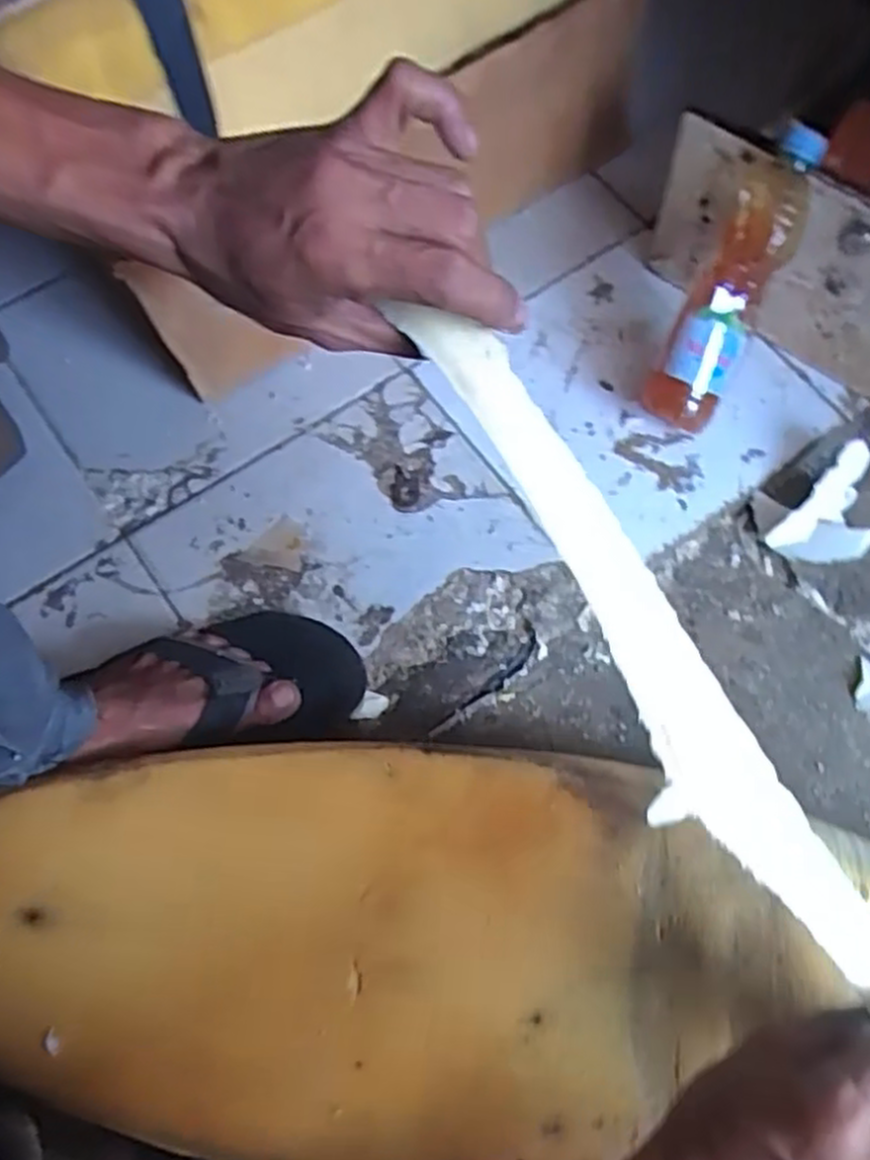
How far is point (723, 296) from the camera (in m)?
0.613
